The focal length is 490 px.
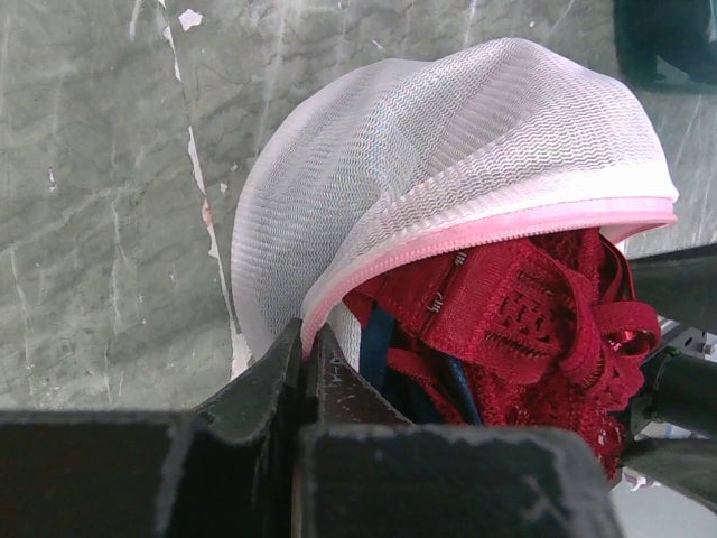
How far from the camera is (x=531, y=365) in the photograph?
137mm

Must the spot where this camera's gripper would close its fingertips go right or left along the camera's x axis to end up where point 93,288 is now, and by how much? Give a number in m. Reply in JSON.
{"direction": "left", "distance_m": 0.078}

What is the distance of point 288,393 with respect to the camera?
0.291 ft

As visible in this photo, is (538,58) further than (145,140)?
No

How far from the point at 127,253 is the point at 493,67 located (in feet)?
0.442

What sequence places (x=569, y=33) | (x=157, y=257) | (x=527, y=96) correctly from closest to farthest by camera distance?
1. (x=527, y=96)
2. (x=157, y=257)
3. (x=569, y=33)

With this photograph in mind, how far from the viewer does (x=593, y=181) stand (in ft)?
0.374

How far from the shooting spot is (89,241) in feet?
0.526

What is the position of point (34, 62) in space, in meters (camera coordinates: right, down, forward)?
(-0.101, -0.064, 0.143)

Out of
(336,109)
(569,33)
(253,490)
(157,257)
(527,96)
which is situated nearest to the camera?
(253,490)

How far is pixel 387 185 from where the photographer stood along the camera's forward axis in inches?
5.01

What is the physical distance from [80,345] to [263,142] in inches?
4.03

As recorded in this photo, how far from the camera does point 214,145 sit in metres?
0.182

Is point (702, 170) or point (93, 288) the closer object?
point (93, 288)

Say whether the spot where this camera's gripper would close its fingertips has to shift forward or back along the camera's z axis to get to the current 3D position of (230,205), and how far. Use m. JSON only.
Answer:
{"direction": "forward", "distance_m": 0.041}

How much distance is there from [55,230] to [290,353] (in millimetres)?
101

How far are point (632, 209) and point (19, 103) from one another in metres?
0.174

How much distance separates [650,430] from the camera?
45.0 centimetres

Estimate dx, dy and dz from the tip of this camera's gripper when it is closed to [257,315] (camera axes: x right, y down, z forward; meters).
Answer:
(-0.019, -0.003, 0.009)

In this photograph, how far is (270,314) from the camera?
0.502 ft

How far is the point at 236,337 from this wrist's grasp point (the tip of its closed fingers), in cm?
6.4

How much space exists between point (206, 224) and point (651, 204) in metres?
0.144

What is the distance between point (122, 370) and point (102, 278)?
0.035 metres

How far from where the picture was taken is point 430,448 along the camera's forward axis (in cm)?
3.3

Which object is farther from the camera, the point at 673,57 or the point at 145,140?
the point at 673,57

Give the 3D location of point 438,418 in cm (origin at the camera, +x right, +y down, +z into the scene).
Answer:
(2.3, 4.4, 14.3)

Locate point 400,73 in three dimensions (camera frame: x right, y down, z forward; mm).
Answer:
(13, -60, 150)
